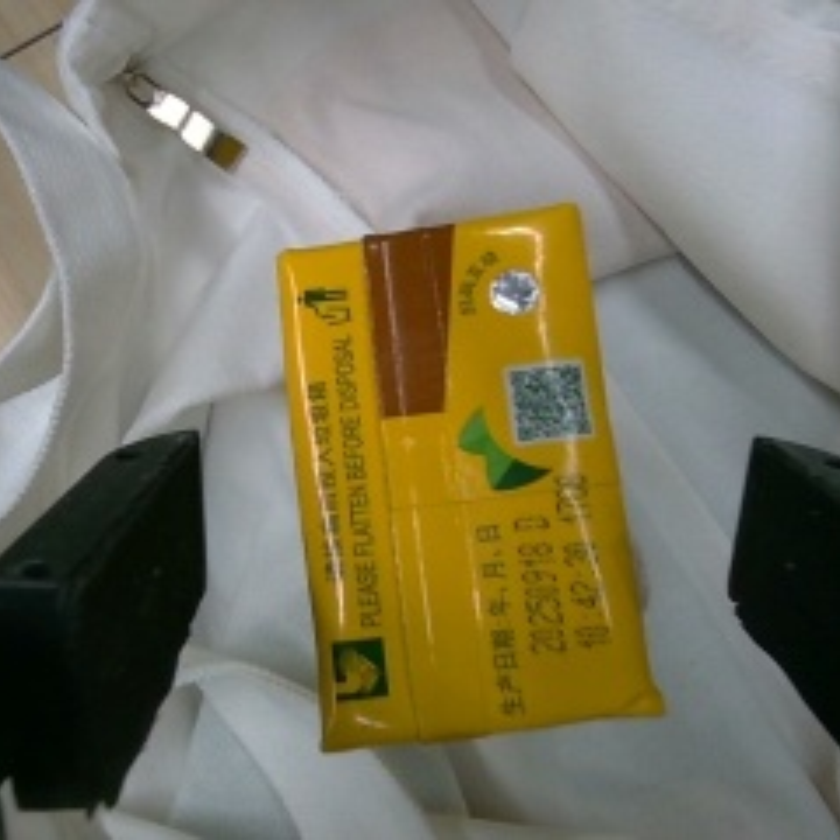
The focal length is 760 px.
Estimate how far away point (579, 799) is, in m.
0.181
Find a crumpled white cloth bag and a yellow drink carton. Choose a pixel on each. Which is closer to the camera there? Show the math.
Crumpled white cloth bag: pixel (792, 211), depth ≈ 17.9 cm
Yellow drink carton: pixel (467, 481), depth ≈ 9.0 cm
Comparison: 9.0 < 17.9
Closer: yellow drink carton
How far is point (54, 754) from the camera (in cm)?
6.7
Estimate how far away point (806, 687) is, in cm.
8.5
